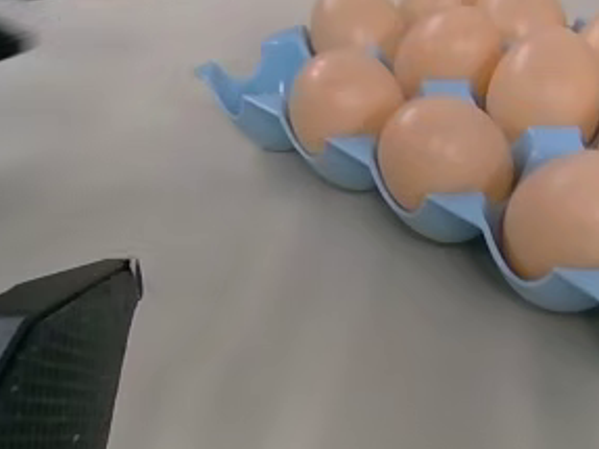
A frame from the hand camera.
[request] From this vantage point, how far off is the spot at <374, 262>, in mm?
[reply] 286 millimeters
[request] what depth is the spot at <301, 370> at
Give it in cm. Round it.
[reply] 24 centimeters
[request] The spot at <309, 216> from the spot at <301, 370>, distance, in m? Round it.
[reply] 0.08 meters
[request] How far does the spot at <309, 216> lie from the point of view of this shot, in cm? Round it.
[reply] 31 centimeters
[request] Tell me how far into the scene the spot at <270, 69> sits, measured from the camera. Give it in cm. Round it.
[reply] 33 centimeters
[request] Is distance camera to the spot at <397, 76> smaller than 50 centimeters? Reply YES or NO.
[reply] YES
